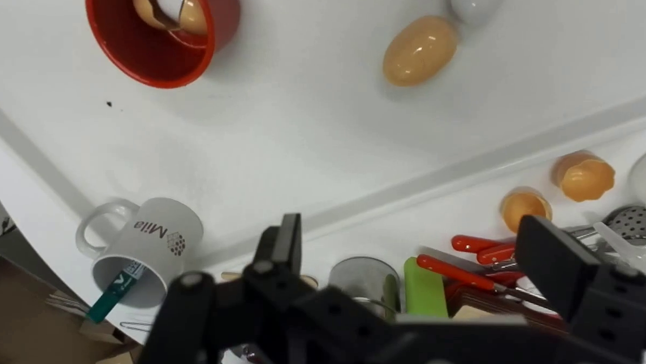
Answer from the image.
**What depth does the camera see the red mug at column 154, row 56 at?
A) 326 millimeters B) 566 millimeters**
A

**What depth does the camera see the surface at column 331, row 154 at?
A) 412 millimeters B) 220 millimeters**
A

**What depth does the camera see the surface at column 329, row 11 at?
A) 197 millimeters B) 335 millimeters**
B

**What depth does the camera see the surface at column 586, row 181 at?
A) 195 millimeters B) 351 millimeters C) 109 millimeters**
B

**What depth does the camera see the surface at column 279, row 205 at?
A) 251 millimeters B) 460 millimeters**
B

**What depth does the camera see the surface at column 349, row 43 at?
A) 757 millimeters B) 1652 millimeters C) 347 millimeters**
C

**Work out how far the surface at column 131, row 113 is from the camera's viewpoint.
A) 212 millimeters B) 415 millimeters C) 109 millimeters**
B

